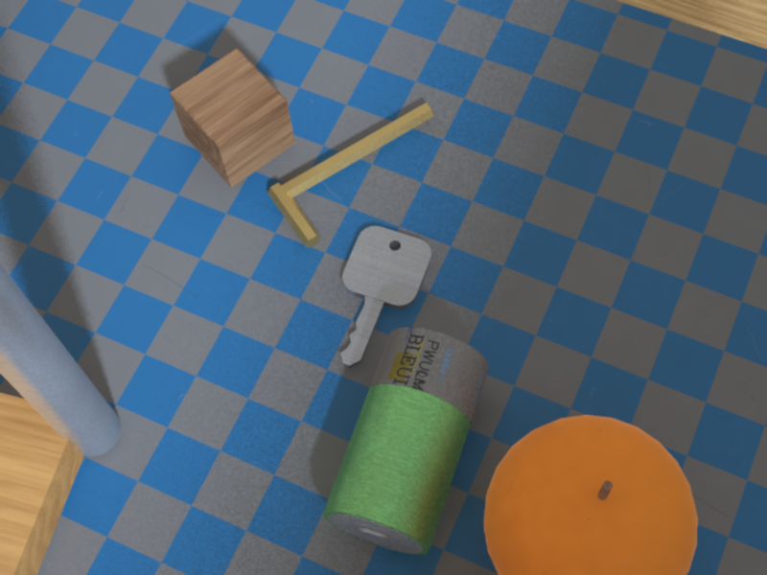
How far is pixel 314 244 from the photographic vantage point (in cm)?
39.4

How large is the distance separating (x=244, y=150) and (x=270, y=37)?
6.3 centimetres

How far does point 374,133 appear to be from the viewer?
16.00 inches

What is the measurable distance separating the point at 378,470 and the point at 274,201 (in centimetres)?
11.6

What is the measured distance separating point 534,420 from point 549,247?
0.06 metres

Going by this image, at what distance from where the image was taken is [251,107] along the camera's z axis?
1.264 feet

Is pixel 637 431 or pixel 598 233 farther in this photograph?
pixel 598 233

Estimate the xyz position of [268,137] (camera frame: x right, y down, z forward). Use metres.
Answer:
(-0.040, -0.053, 0.397)

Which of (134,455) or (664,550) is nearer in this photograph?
(664,550)

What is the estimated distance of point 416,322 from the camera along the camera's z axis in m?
0.38

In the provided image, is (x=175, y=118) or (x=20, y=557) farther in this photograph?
(x=175, y=118)

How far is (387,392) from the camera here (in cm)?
33.8

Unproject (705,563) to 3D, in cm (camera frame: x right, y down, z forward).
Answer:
(9.7, 8.4, 34.3)

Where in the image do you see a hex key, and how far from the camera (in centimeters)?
[334, 166], 40.2 centimeters

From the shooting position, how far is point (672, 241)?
0.39m

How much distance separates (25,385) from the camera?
0.30 metres

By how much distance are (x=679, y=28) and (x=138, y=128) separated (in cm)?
20.6

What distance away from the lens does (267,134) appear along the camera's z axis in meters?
0.40
